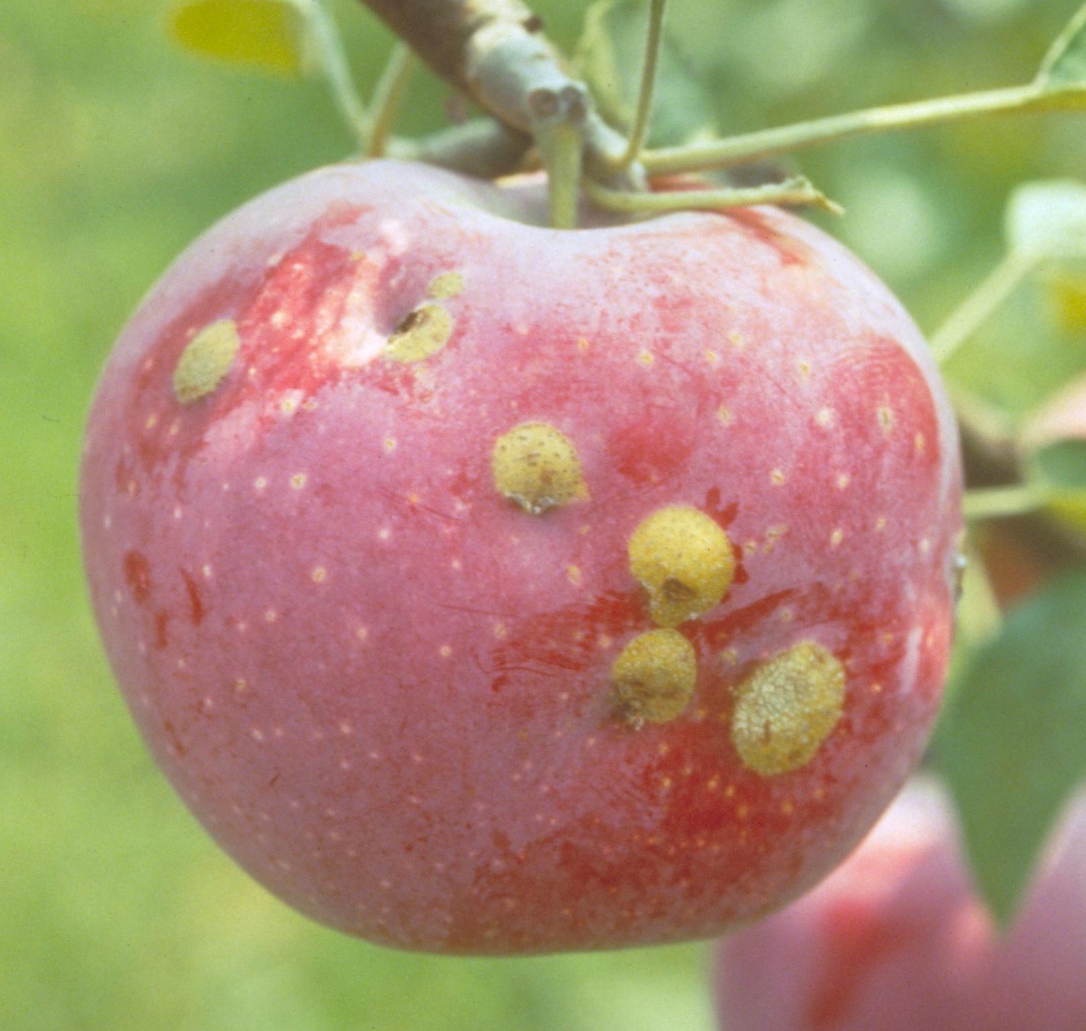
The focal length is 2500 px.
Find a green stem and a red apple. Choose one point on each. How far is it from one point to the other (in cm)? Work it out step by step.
Green stem: at (841, 129), depth ≈ 21.7 cm
Red apple: at (525, 559), depth ≈ 20.1 cm
Offset across the image ≈ 4.6 cm
Depth offset = 21.7 - 20.1 = 1.6 cm
Total distance = sqrt(offset across the image^2 + depth offset^2) = sqrt(4.6^2 + 1.6^2) = 4.9 cm
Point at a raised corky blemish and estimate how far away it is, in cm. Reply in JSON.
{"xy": [787, 709], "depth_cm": 21.1}
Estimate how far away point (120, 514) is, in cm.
21.4
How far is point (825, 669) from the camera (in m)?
0.212
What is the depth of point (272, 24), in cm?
26.2
